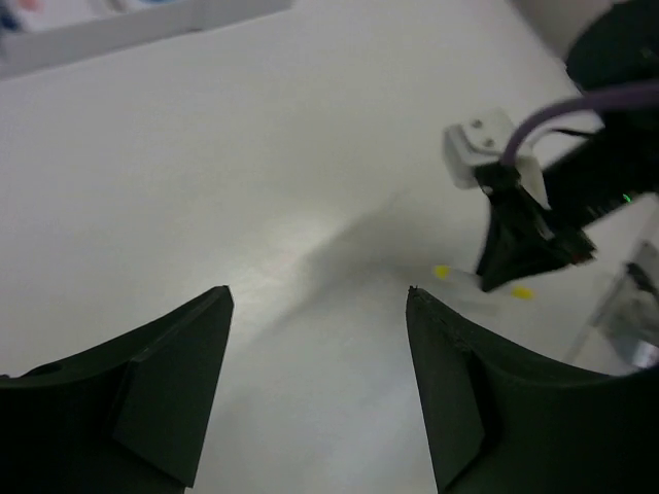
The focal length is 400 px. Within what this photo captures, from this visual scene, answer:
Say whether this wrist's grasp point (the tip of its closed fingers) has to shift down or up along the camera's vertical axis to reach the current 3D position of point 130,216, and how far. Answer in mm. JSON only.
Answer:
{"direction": "up", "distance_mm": 43}

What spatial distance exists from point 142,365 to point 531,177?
26.3 cm

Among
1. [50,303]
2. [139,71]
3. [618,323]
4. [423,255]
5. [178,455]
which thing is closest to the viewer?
[178,455]

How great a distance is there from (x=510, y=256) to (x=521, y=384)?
29.5 centimetres

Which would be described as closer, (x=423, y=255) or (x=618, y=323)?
(x=423, y=255)

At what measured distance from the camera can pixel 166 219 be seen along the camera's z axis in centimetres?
32.5

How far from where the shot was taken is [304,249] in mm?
368

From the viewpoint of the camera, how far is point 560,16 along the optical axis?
0.684 m

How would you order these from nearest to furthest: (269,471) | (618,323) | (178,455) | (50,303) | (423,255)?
(178,455) < (50,303) < (269,471) < (423,255) < (618,323)

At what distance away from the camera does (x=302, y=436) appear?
0.316 m

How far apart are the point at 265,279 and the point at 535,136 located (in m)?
0.453

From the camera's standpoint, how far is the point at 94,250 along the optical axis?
0.296 m

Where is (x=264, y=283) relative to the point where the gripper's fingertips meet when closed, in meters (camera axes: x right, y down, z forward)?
(-0.052, 0.012, 0.193)

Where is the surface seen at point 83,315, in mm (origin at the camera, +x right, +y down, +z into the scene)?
(-175, 48, 280)

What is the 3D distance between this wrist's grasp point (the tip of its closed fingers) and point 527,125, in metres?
0.166

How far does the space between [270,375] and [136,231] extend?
15.4cm

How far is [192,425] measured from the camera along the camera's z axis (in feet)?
0.367

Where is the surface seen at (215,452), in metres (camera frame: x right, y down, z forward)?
(-0.085, 0.147, 0.288)

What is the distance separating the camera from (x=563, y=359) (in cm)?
45.9

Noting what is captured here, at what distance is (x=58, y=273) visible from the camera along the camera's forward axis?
0.924ft

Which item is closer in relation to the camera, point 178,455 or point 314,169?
point 178,455

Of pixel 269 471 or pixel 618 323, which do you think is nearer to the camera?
pixel 269 471

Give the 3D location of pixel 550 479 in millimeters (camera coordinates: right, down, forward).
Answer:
(32, 34, 58)

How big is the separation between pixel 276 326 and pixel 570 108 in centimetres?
25.5

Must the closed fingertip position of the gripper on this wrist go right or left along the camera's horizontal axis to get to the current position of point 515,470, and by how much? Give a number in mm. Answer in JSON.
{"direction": "right", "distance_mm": 37}

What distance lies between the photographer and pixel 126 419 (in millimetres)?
77

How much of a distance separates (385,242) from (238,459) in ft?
0.762
